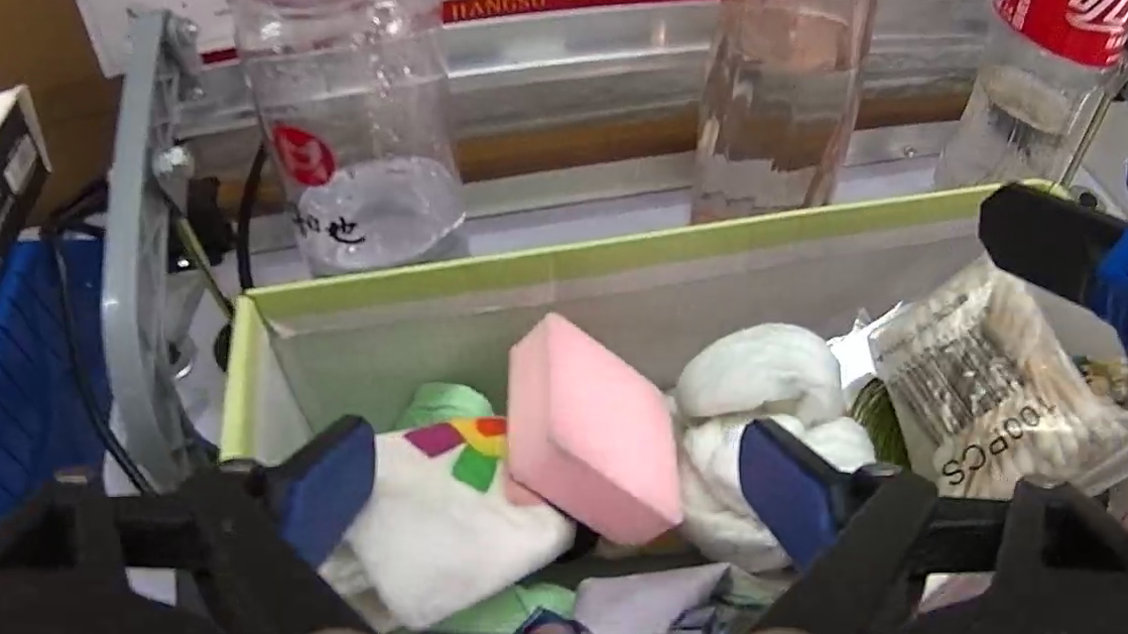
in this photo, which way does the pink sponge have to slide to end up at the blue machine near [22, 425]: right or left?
left
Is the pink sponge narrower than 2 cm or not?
no
